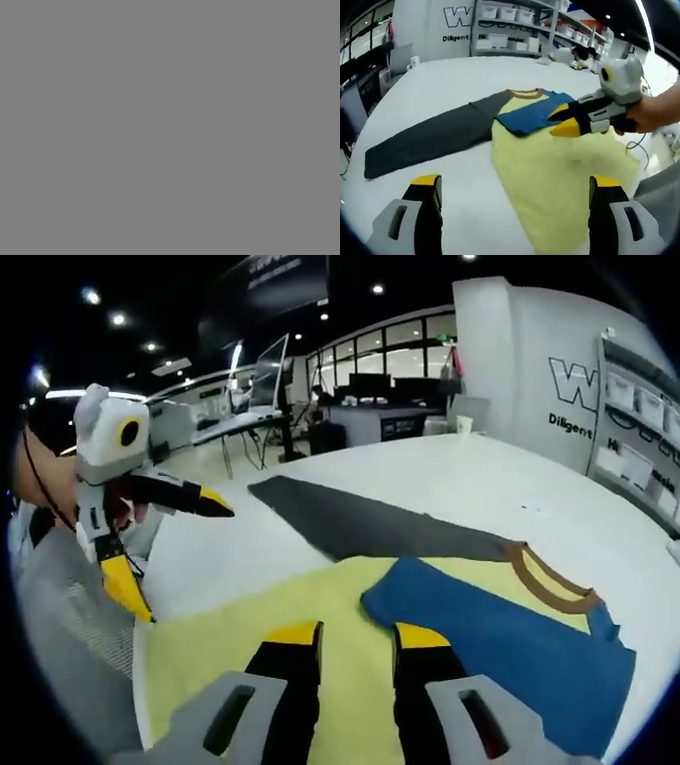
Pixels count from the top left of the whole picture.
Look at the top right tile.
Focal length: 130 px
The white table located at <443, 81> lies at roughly 444 millimeters from the camera.
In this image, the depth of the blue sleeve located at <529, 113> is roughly 315 millimeters.
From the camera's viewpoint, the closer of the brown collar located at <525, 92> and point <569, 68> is the brown collar located at <525, 92>.
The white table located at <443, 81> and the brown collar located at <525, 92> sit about 337 millimeters from each other.
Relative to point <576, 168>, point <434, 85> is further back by 202 millimeters.
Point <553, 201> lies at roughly 158 millimeters from the camera.
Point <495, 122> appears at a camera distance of 280 millimeters.
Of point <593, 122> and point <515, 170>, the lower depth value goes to point <593, 122>.
